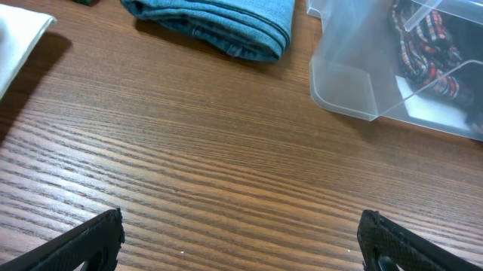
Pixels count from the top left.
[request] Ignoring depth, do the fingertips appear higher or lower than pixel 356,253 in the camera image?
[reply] higher
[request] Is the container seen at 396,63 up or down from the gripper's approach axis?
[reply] up
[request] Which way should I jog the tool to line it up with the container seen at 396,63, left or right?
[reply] right
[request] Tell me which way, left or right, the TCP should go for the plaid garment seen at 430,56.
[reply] right
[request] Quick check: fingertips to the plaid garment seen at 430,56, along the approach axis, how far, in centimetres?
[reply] 12.4 centimetres
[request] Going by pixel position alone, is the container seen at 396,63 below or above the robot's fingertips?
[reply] above
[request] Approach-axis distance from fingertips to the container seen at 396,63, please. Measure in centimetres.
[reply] 13.4 centimetres
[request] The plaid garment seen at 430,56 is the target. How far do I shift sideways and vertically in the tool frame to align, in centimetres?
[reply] right by 14.6 centimetres, up by 4.5 centimetres
